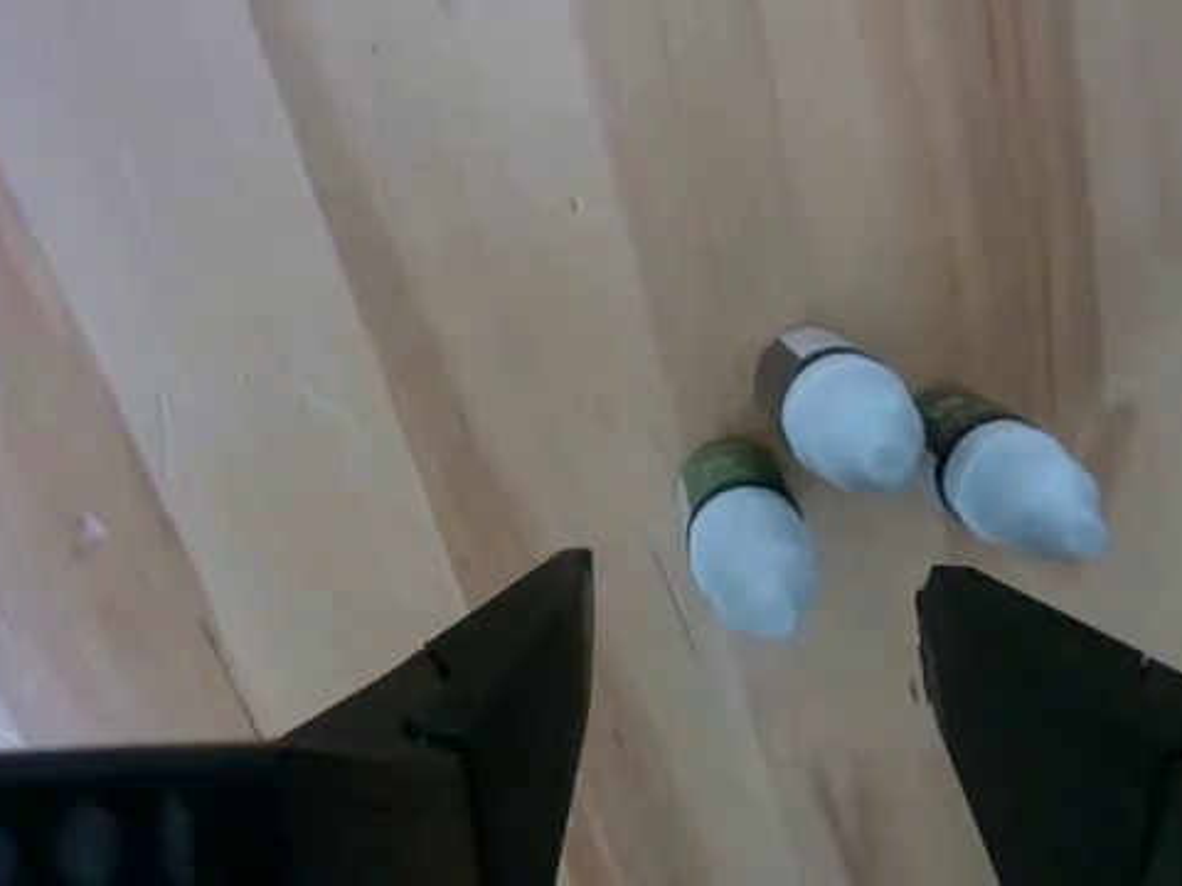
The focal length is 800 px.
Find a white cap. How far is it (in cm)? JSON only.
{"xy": [749, 540], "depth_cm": 10.6}
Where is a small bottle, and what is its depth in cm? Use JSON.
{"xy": [1013, 488], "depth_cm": 10.7}
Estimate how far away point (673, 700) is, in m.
0.158
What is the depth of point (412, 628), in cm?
14.8
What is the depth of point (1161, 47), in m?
0.130
